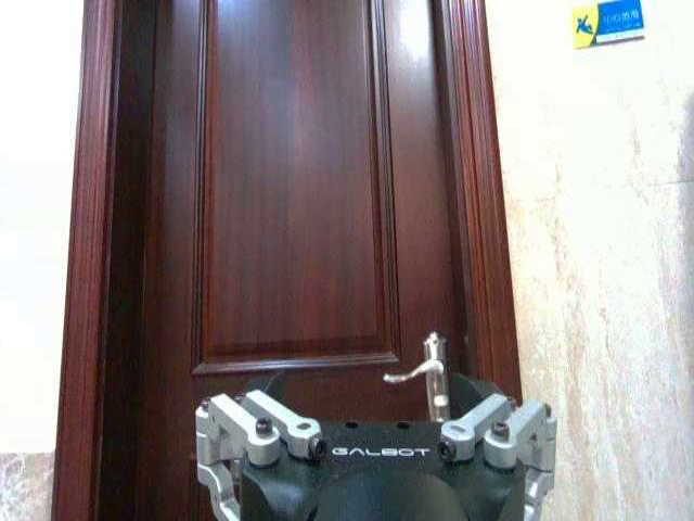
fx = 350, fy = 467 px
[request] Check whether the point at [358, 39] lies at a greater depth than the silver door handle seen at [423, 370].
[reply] yes
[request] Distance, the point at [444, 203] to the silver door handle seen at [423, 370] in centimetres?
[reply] 24.9 cm
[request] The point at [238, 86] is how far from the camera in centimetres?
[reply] 79.6 cm
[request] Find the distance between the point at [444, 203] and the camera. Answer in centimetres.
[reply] 69.9 cm
